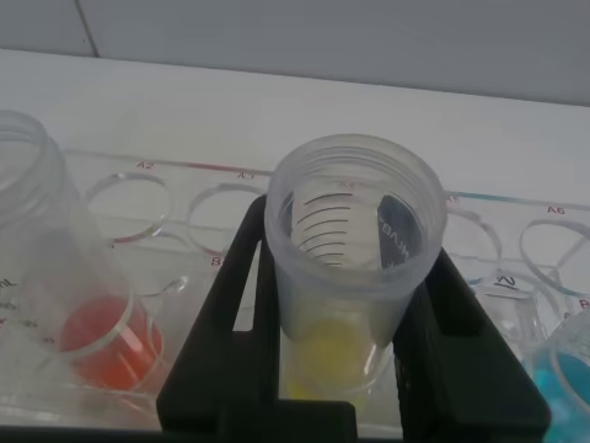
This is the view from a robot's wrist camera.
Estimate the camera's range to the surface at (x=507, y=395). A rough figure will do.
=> From the viewpoint of this photo, the surface at (x=507, y=395) is 7 centimetres away.
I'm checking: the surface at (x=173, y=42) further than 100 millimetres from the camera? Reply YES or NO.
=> YES.
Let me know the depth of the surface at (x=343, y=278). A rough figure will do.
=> The range from the camera to the surface at (x=343, y=278) is 8 centimetres.
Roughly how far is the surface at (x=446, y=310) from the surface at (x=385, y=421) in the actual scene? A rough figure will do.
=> The surface at (x=385, y=421) lies at a distance from the surface at (x=446, y=310) of about 11 centimetres.
